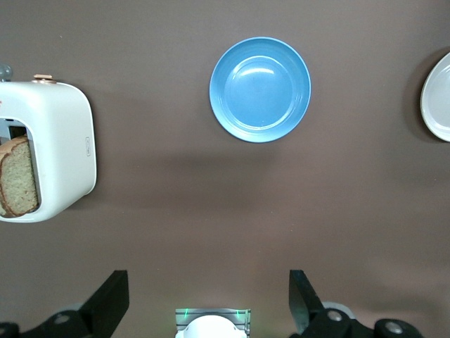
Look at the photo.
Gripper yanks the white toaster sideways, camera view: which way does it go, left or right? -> right
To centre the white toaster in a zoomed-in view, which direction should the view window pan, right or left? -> left
